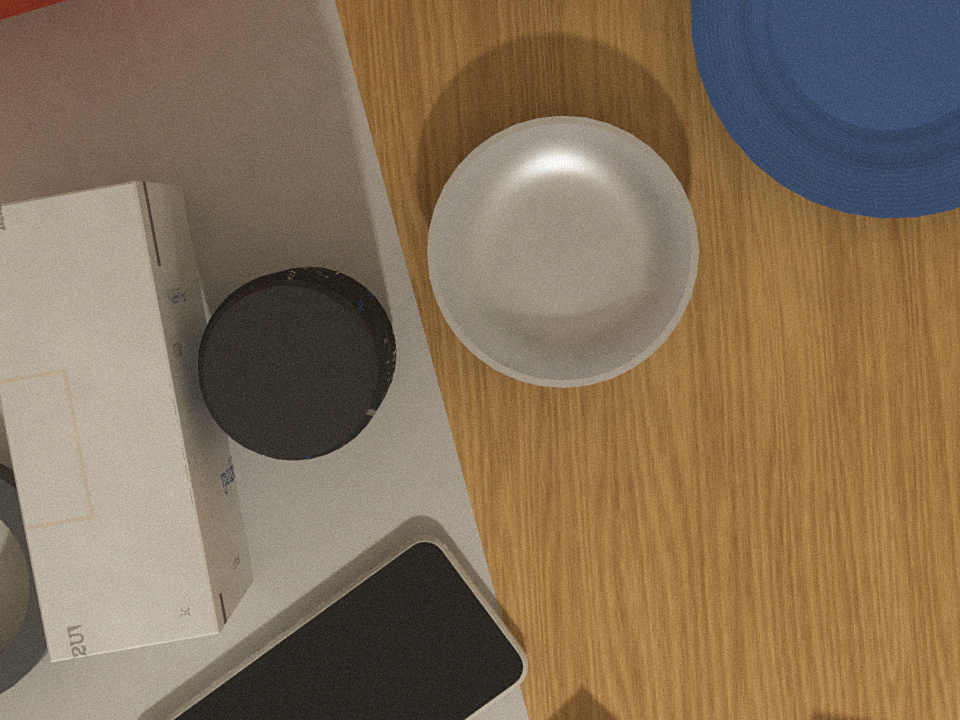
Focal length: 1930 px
How far apart, point to point, are the jar at pixel 297,362 and the box at pixel 115,422?
Answer:
7 centimeters
How far away does the box at pixel 115,422 sit from the point where this was shot?
Answer:
69 centimeters
Find the depth of the bowl at pixel 563,251.
Answer:
79 centimeters
Let me know the depth of the jar at pixel 297,362.
Answer:
70 centimeters
Find the distance between the bowl at pixel 563,251 and the point at 301,299.
Answer:
14 centimeters
